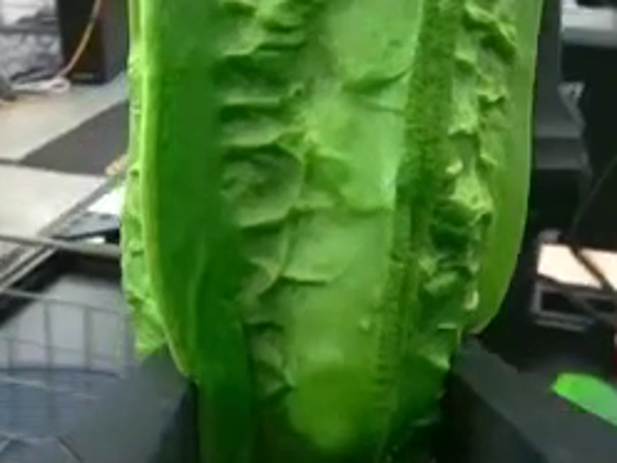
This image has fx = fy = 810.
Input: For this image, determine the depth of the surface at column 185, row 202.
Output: 8.9 centimeters
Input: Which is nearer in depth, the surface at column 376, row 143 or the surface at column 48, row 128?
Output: the surface at column 376, row 143
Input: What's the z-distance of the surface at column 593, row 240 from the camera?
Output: 100.7 centimeters
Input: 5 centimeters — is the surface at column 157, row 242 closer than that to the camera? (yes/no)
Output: no
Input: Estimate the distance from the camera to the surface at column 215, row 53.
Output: 8.6 centimeters
